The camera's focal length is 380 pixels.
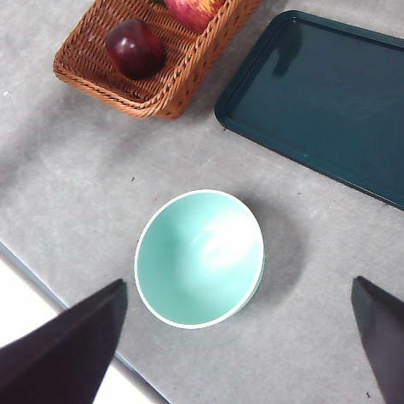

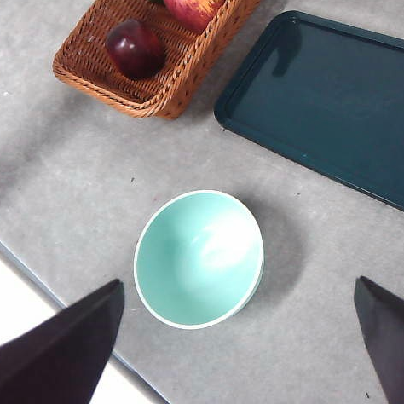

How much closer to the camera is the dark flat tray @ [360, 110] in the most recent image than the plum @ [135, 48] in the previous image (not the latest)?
6.2 centimetres
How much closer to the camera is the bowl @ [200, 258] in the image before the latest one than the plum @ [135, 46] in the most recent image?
6.0 centimetres
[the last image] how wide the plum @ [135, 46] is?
6.0 centimetres
